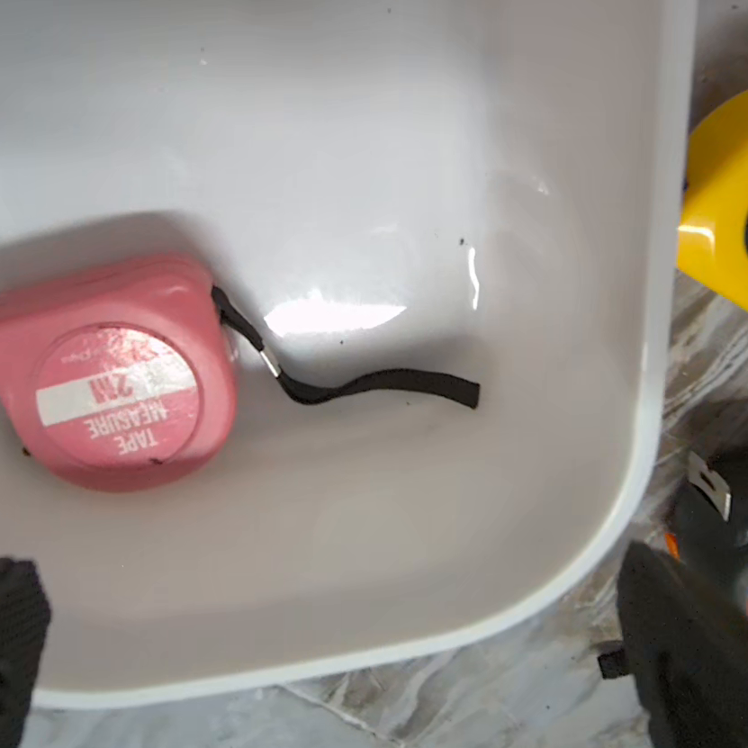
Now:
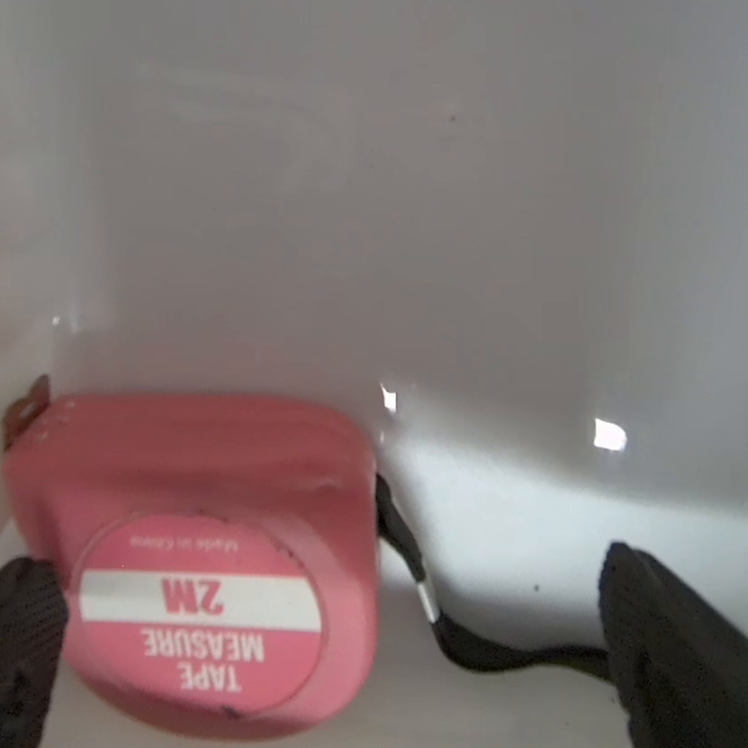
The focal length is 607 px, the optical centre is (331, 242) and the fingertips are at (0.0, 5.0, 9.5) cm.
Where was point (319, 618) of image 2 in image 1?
[193, 377]
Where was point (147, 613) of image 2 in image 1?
[85, 408]
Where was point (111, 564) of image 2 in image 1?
[52, 381]
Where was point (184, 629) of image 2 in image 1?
[112, 412]
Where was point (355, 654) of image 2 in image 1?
[223, 396]
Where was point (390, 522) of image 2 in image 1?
[231, 316]
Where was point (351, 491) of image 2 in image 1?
[194, 292]
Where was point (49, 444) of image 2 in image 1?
out of view
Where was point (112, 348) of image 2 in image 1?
[18, 249]
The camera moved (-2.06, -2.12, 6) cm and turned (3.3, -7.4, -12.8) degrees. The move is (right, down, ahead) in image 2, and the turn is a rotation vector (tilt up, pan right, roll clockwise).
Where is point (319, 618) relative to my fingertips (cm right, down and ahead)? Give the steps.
In image 1: (193, 377)
Lens distortion: small
With the camera's turn undone = (193, 377) rotated by (-3.3, 7.4, 12.8) degrees = (242, 385)
Shift in y = 385 - 618 = -233 px
Pixels from centre = 385 - 242 = 143 px
Depth = (focal length · move down - pixels from centre · move ahead) / shift = (607 · (-2.12) - 143 · 6) / (-233) = (-1286.84 - 858) / (-233) = -2144.84 / (-233) = 9.2 cm
Right of the camera ≈ -0.2 cm
Down from the camera ≈ 5.3 cm
Offset = (right, down, depth) - fingertips = (-0.2, 5.3, 9.2) - (0.0, 5.0, 9.5) = (-0.2, 0.3, -0.3) cm
Between the fingers? yes
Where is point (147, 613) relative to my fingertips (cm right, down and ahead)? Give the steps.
In image 1: (85, 408)
Lens distortion: small
With the camera's turn undone = (85, 408) rotated by (-3.3, 7.4, 12.8) degrees = (136, 389)
Shift in y = 389 - 613 = -224 px
Pixels from centre = 389 - 242 = 147 px
Depth = (focal length · move down - pixels from centre · move ahead) / shift = (607 · (-2.12) - 147 · 6) / (-224) = (-1286.84 - 882) / (-224) = -2168.84 / (-224) = 9.7 cm
Right of the camera ≈ -2.9 cm
Down from the camera ≈ 5.5 cm
Offset = (right, down, depth) - fingertips = (-2.9, 5.5, 9.7) - (0.0, 5.0, 9.5) = (-2.9, 0.5, 0.2) cm
Between the fingers? maybe
